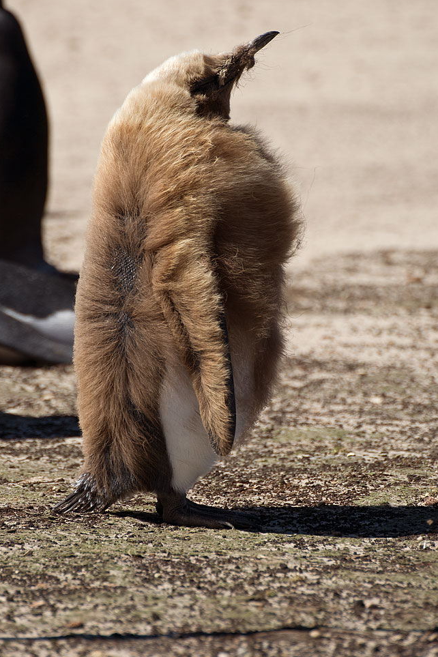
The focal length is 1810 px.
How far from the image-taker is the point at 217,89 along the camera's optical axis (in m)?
4.97

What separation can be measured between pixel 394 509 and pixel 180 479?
82 centimetres

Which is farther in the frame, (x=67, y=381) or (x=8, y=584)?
(x=67, y=381)

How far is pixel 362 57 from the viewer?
1203 inches

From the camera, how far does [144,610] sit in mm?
4105

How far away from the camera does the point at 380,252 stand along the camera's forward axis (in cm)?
1474

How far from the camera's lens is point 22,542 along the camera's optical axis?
4877mm

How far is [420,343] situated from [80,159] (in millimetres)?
13500

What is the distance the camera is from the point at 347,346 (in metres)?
9.95

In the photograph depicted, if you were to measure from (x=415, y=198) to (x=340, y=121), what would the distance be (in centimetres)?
629

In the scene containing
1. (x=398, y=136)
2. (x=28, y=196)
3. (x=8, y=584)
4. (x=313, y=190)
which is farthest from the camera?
(x=398, y=136)

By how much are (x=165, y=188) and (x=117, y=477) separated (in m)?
0.87

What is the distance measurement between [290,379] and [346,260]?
5565 mm

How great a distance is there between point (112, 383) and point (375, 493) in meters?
1.24

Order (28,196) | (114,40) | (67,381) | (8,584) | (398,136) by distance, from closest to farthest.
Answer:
(8,584)
(67,381)
(28,196)
(398,136)
(114,40)

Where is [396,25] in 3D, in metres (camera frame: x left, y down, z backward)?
(-3.29, -5.64, -33.57)

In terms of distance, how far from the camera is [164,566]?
14.9 feet

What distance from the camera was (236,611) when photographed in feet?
13.5

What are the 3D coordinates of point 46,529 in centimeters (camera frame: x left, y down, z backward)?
(48, 56, -507)

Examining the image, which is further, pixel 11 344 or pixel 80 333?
pixel 11 344

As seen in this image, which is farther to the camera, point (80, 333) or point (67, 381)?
point (67, 381)

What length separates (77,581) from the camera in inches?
173

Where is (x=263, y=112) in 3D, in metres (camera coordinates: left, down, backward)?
(-0.64, -3.08, -25.78)
